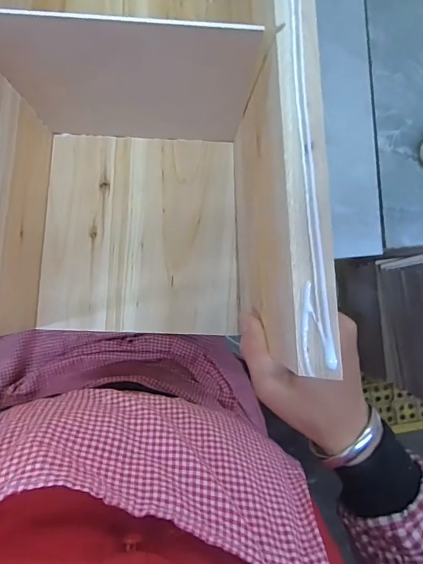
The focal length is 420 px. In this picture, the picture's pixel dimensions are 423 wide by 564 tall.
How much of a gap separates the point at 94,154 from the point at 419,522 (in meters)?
0.419

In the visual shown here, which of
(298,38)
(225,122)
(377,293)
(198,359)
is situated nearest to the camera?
(298,38)

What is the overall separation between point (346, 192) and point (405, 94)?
122 millimetres

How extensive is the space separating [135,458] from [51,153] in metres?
0.317

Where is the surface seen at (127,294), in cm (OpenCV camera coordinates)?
(-8.7, 1.2, 42.8)

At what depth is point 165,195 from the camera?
0.426 m

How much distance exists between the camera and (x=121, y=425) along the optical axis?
0.258 m

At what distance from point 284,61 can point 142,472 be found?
0.809 ft

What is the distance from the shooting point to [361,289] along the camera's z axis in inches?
28.38

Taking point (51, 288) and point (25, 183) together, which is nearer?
point (25, 183)

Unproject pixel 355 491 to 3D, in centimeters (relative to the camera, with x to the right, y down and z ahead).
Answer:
(10.9, 15.9, 31.8)

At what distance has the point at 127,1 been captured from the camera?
0.422 m

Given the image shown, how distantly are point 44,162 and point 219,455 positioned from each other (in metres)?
0.319

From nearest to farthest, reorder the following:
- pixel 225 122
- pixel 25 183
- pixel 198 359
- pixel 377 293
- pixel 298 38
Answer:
pixel 298 38
pixel 25 183
pixel 225 122
pixel 198 359
pixel 377 293

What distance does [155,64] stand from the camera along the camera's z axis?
0.403 meters

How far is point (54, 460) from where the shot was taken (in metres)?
0.206

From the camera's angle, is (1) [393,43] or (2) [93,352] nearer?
(1) [393,43]

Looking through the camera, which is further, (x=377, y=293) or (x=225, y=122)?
(x=377, y=293)

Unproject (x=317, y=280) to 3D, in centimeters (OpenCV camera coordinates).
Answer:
(5.7, -0.1, 22.5)

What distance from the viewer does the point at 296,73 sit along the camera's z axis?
0.235 meters

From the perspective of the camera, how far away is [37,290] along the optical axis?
0.423 metres

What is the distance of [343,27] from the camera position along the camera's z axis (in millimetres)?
445

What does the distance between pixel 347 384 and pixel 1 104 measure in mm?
331
